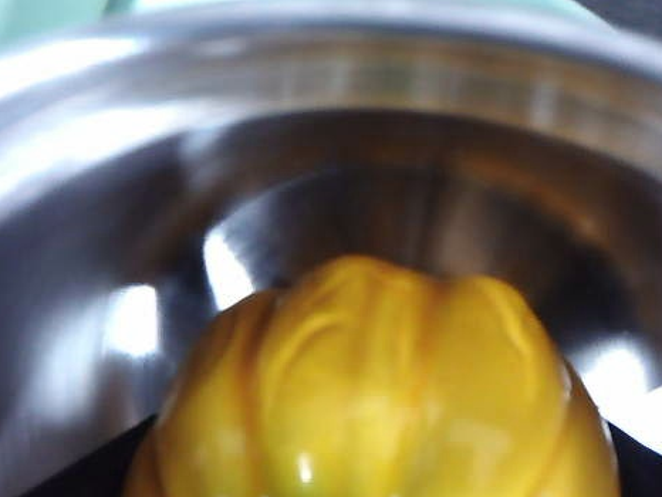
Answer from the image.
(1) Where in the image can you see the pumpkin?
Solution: (374, 439)
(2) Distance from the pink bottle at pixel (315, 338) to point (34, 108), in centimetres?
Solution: The camera can't see the pink bottle from here.
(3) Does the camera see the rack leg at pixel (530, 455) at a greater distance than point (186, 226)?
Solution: I'd need a view that shows the rack leg, and this one doesn't.
